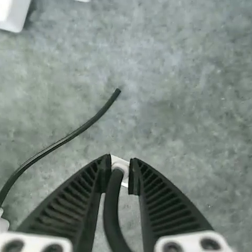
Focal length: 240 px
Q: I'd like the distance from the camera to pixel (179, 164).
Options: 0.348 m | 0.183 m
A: 0.183 m
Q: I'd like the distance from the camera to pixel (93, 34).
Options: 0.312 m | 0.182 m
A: 0.182 m
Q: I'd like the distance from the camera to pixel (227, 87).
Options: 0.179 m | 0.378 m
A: 0.179 m
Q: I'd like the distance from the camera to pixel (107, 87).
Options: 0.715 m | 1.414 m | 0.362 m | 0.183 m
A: 0.183 m
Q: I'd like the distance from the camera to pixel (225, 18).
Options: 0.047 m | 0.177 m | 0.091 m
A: 0.177 m
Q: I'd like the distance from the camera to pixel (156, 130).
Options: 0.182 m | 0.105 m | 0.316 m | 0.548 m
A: 0.182 m
